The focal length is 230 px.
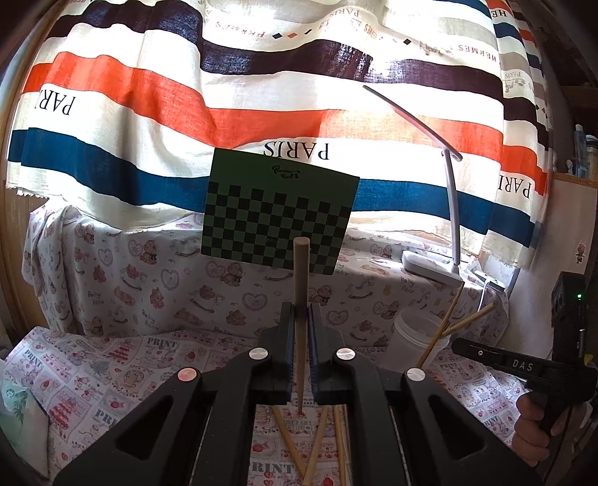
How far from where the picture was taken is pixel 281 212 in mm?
264

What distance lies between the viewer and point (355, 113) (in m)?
0.381

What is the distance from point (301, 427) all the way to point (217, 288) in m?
0.219

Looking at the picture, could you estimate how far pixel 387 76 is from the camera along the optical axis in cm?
33.6

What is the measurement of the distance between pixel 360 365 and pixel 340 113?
1.429ft

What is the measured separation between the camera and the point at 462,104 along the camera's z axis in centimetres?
28.5

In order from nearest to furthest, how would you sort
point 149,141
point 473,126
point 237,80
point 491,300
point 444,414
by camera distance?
point 444,414, point 149,141, point 237,80, point 473,126, point 491,300

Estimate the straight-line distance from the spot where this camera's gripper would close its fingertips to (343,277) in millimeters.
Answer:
212

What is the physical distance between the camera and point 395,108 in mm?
341

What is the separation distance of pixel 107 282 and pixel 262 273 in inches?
11.03

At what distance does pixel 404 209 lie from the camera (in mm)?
430

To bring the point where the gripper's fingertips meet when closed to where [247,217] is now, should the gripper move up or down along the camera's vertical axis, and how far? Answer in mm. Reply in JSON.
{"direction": "up", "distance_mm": 73}

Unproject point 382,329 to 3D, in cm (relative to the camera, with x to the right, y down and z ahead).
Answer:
(15.2, 14.4, 37.6)

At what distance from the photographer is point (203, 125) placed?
26.7cm

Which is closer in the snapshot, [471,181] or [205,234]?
[205,234]

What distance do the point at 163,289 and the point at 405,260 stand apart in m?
0.414

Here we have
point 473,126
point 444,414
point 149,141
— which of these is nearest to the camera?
point 444,414

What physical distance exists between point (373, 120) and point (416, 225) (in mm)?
232

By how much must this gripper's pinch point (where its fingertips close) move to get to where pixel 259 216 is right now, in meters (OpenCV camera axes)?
(-0.044, -0.074, 0.133)

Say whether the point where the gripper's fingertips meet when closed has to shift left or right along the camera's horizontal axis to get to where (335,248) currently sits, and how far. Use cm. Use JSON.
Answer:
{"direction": "right", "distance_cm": 4.8}

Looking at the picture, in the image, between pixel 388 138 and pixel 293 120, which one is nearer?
pixel 293 120

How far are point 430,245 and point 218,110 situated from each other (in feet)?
1.676

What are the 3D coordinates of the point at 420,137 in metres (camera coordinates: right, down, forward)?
(0.240, -0.219, 0.363)

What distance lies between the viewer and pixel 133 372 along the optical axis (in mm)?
218

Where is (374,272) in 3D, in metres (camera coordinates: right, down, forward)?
(0.120, 0.036, 0.344)

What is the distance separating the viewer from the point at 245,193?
25.1 cm

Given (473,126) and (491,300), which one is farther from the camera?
(491,300)
